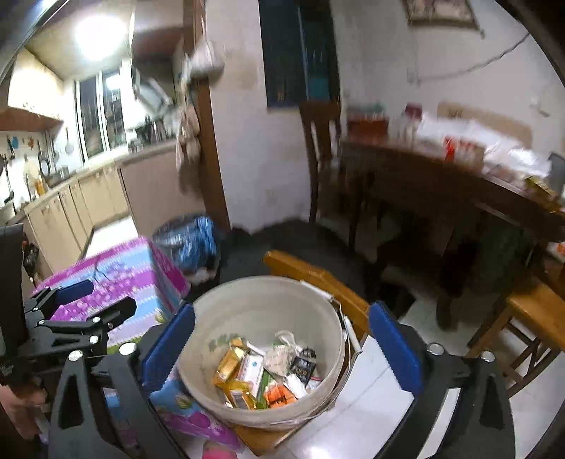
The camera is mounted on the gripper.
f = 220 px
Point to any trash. column 268, row 374
